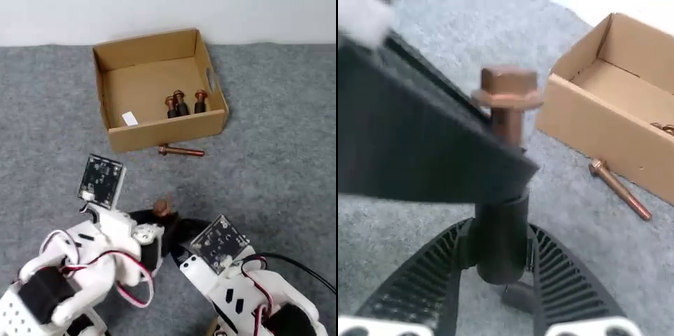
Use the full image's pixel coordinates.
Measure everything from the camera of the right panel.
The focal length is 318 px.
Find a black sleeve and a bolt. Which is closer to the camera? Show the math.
Black sleeve: pixel (500, 237), depth ≈ 11.5 cm
Bolt: pixel (620, 189), depth ≈ 30.7 cm
Comparison: 11.5 < 30.7
Closer: black sleeve
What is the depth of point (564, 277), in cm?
9.6
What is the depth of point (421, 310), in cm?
8.1
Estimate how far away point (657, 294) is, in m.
0.26
